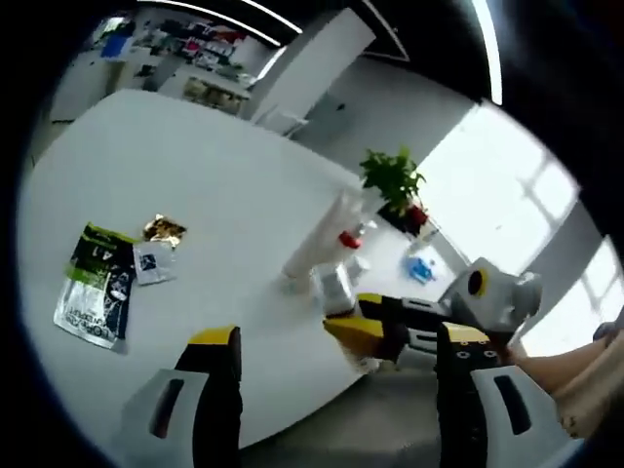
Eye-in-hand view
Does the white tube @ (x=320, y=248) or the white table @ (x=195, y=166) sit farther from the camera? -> I think the white table.
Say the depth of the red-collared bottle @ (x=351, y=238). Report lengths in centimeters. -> I'd say 31.3cm.
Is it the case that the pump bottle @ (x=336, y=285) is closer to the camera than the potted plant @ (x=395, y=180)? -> yep
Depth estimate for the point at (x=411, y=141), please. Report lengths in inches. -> I'd say 85.8in.
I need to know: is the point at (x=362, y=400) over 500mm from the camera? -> nope
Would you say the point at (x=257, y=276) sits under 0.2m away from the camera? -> nope
